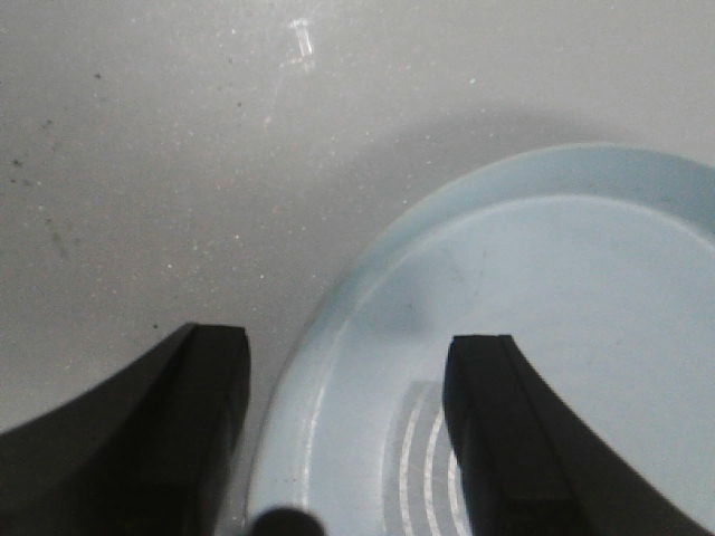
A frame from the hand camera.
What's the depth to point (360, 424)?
It's roughly 15 cm from the lens.

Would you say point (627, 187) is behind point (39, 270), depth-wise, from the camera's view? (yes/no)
Yes

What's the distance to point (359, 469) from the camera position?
About 15 cm from the camera.

